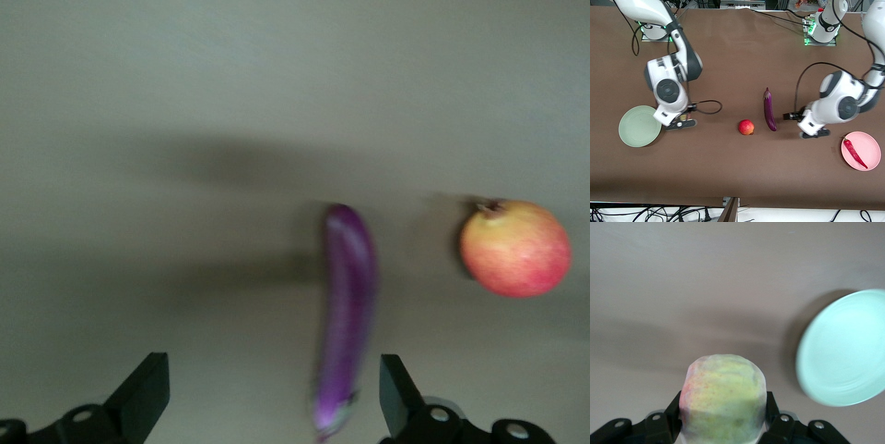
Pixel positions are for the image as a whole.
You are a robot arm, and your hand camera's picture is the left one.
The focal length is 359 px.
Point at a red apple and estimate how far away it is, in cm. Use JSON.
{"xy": [515, 249], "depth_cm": 27.4}
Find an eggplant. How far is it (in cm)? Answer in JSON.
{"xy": [346, 315], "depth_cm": 29.2}
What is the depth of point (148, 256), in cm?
28.1
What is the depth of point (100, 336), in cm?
29.5
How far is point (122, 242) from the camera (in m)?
0.274
